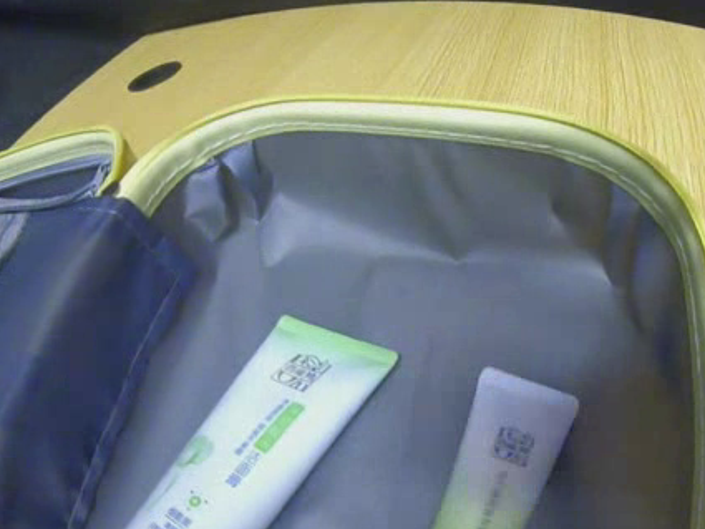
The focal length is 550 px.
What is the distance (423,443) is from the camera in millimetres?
175

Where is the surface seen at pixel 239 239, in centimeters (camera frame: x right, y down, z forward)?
(-5.1, -1.5, 24.8)

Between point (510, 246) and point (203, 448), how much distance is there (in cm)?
14.5

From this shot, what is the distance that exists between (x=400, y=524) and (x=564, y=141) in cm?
15.9

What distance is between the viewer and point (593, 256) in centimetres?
19.9

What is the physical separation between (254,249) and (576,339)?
0.472 feet

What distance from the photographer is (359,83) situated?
0.360 m

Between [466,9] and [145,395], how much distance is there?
1.355 ft

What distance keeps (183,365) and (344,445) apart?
3.18 inches

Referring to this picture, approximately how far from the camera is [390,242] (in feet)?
0.769

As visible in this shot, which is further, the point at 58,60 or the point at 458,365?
the point at 58,60

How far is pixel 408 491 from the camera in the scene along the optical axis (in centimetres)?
16.4

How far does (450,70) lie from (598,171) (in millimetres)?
201

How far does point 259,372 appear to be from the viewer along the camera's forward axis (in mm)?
194

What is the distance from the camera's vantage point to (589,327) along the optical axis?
18.9 centimetres

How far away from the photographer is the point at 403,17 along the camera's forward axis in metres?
0.427

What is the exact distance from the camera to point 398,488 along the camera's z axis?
166 mm

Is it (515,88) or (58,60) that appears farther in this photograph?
(58,60)

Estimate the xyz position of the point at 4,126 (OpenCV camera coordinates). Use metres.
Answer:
(-0.426, -0.223, 0.559)

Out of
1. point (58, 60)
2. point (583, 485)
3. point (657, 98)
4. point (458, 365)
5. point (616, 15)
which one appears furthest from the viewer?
point (58, 60)

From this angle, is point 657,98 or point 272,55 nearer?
point 657,98

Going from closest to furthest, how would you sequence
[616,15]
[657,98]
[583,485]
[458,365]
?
[583,485]
[458,365]
[657,98]
[616,15]

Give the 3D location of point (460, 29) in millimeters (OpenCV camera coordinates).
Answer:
(75, -214, 388)
